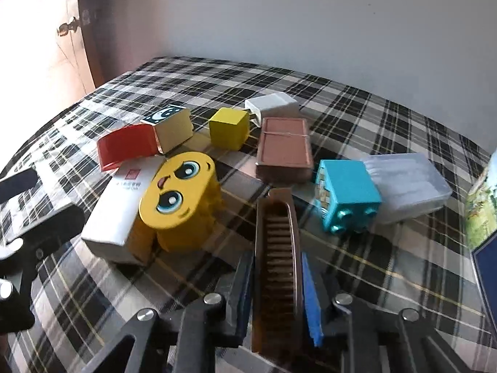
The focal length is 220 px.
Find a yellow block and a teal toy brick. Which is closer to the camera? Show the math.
Yellow block: pixel (229, 124), depth ≈ 17.6 cm
Teal toy brick: pixel (346, 195), depth ≈ 12.6 cm
Depths: 12.6 < 17.6
Closer to the camera: teal toy brick
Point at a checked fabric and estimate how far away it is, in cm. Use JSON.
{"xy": [413, 262], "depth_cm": 13.1}
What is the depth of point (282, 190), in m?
0.144
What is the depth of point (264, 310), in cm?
10.0
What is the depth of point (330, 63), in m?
0.315
